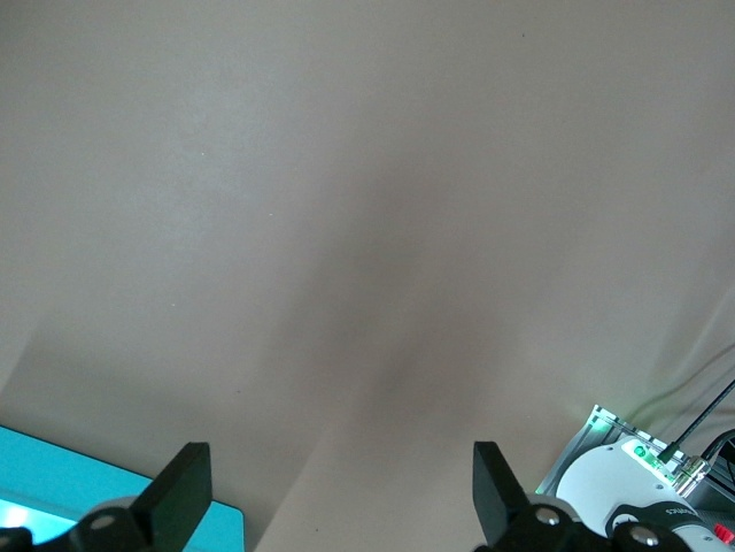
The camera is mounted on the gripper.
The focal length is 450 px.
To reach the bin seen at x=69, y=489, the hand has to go left.
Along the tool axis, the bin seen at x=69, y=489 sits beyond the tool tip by 27 centimetres.
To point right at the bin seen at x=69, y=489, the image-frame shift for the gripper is down.
